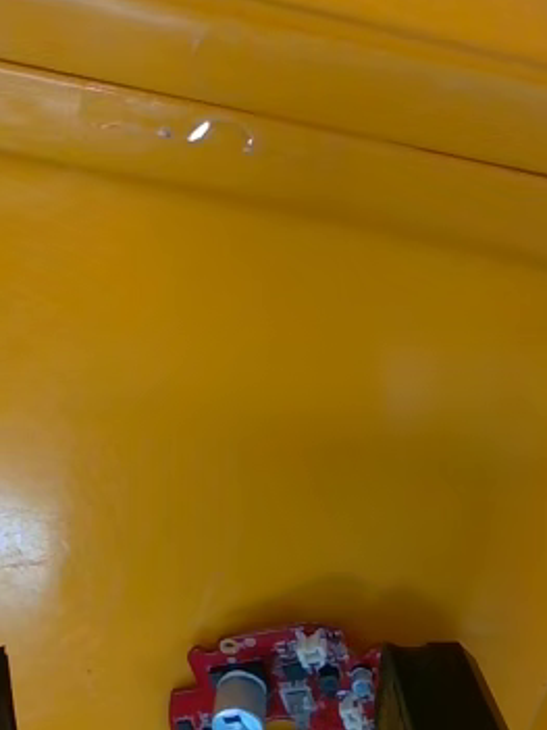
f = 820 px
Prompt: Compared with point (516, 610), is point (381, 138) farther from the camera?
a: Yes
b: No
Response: b

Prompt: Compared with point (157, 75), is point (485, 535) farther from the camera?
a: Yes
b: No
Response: a

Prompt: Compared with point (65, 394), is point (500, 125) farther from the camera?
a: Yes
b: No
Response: b

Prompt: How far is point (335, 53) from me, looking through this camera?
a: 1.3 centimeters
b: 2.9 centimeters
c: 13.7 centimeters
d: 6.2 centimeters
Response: c

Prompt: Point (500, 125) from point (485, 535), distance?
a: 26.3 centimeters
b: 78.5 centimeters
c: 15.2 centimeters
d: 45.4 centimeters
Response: c

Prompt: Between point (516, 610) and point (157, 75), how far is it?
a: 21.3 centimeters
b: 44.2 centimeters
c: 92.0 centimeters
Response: a

